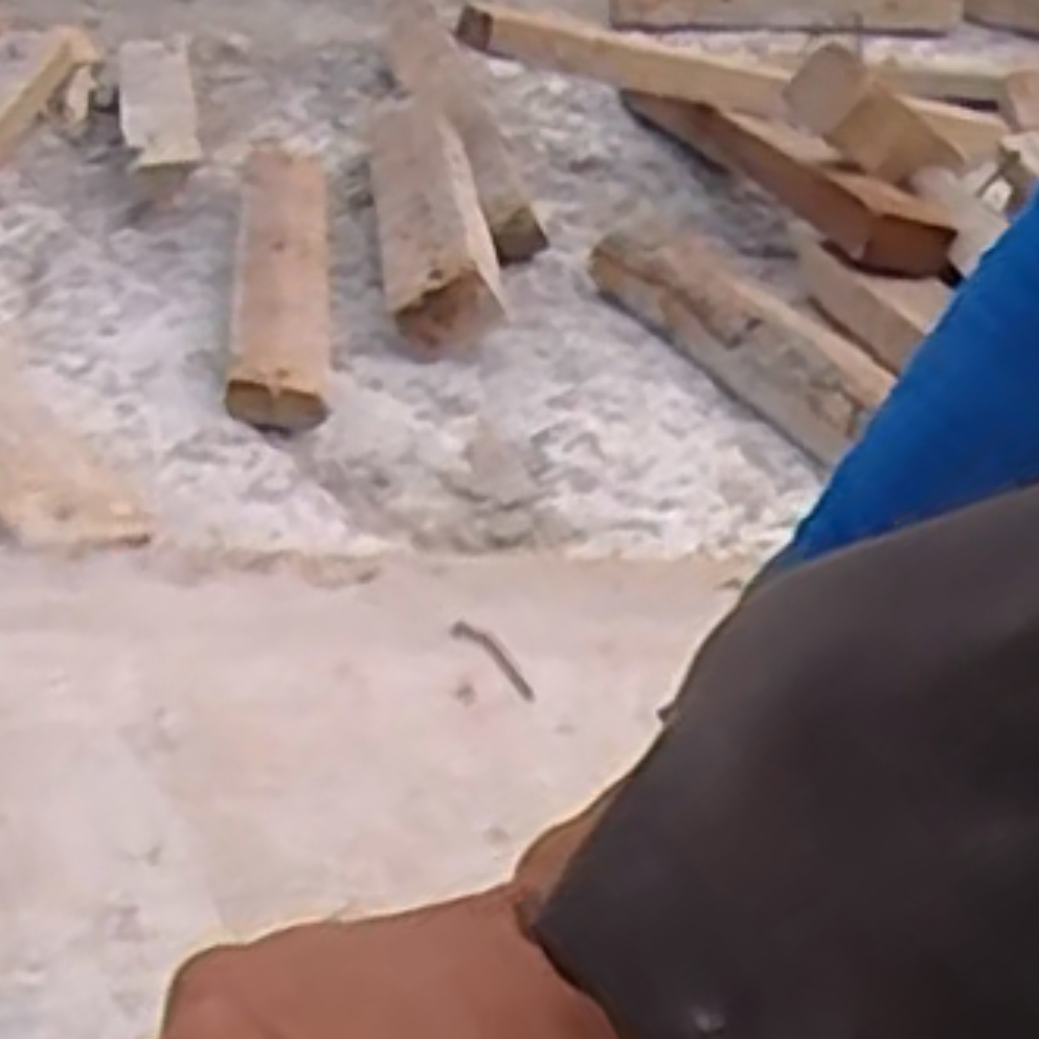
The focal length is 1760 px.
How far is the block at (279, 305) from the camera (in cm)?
105.0
